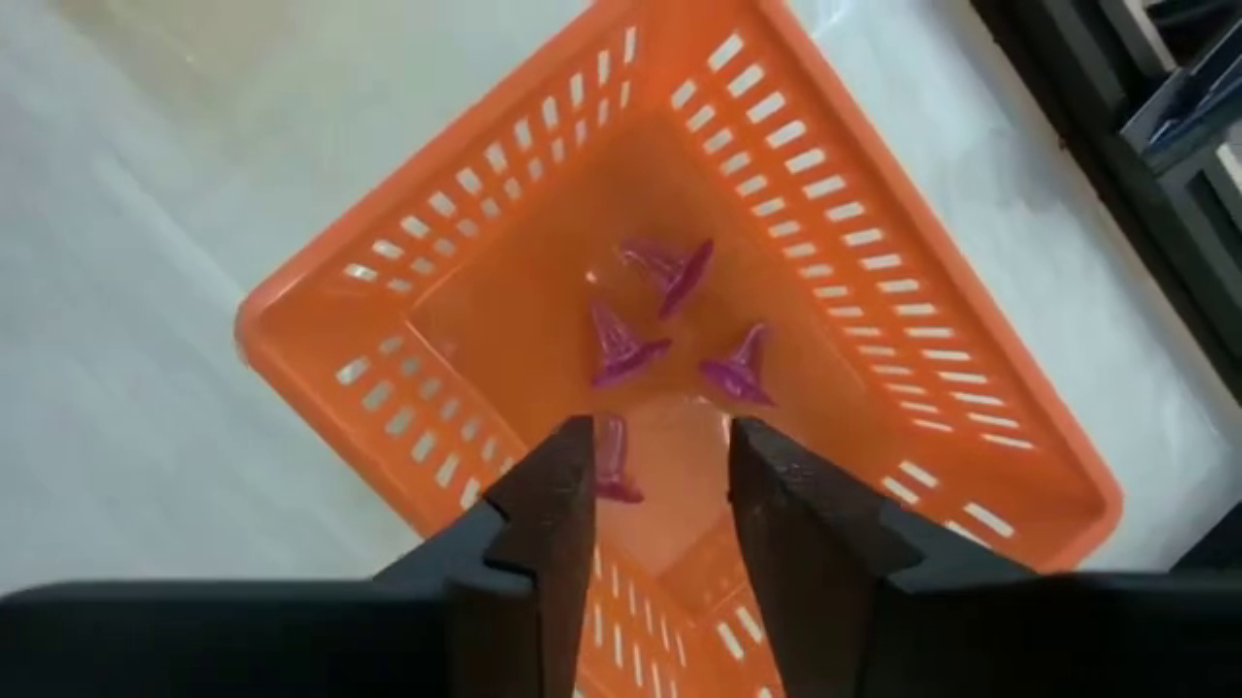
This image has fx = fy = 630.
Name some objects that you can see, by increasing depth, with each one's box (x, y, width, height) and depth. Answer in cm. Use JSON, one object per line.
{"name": "orange plastic basket", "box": [237, 0, 883, 698], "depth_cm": 16.8}
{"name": "black metal frame", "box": [972, 0, 270, 401], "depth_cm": 16.9}
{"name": "purple plastic cone", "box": [619, 240, 95, 80], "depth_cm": 17.1}
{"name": "purple plastic cone", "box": [592, 301, 79, 87], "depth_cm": 17.2}
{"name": "purple plastic cone", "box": [701, 322, 73, 83], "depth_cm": 17.7}

